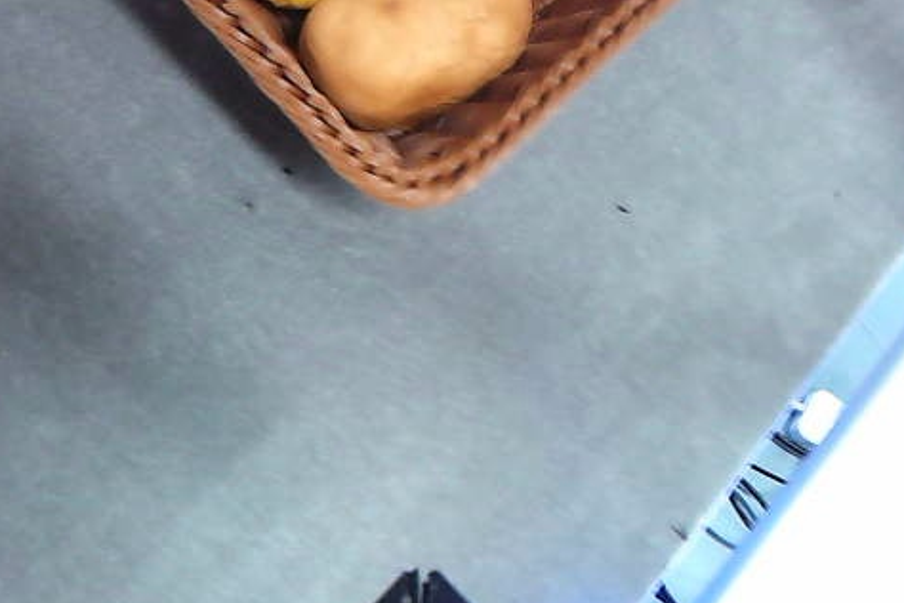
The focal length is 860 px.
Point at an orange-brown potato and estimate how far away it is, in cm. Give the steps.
Pixel: (418, 41)
Edges: (300, 49), (525, 49)
Span in pixels = 525 - 300 = 225 px
Actual span: about 10.0 cm
Depth = focal length * actual span / span in pixels = 860 * 10.0 / 225 = 38.2 cm
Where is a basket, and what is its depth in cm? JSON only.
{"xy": [445, 159], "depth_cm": 36.4}
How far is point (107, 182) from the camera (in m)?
0.381
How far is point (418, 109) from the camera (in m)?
0.379
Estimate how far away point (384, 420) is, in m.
0.387
